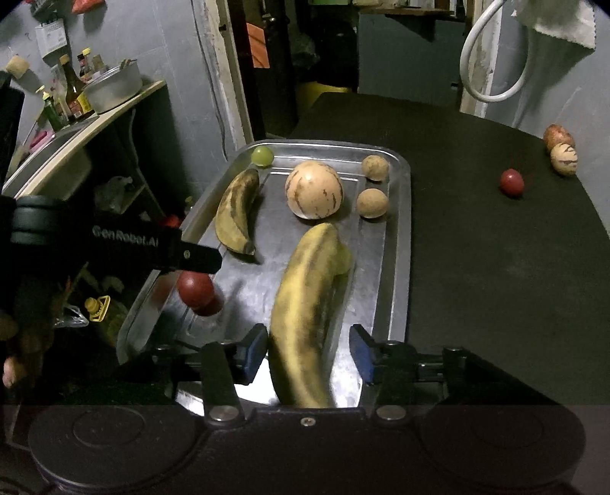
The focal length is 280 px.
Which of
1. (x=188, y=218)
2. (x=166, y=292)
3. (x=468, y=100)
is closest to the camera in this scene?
(x=166, y=292)

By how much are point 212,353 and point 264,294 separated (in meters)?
0.135

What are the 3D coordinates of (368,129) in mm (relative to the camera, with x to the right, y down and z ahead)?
(85, -190, 370)

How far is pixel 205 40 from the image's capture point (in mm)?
614

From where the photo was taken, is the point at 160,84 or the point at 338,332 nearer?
the point at 338,332

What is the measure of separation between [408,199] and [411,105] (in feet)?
0.953

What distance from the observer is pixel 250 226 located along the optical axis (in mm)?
269

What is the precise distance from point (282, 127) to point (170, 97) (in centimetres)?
89.4

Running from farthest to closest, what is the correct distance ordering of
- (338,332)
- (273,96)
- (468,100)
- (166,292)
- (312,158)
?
(273,96), (468,100), (312,158), (166,292), (338,332)

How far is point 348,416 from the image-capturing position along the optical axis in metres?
0.056

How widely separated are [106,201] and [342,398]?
1122 mm

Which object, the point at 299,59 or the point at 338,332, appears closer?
the point at 338,332

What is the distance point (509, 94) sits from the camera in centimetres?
45.3

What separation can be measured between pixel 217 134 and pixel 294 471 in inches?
40.83

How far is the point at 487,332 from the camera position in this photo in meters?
0.185

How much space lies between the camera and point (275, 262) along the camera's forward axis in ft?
0.791

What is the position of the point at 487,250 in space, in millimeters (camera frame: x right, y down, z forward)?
(168, -11, 231)

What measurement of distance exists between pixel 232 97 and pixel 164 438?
0.957 metres

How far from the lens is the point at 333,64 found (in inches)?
52.94

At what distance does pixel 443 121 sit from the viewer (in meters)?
0.388

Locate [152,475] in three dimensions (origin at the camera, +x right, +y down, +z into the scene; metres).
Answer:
(-0.027, 0.037, 0.033)

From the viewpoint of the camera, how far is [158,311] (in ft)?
0.703

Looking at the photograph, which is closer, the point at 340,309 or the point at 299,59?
the point at 340,309
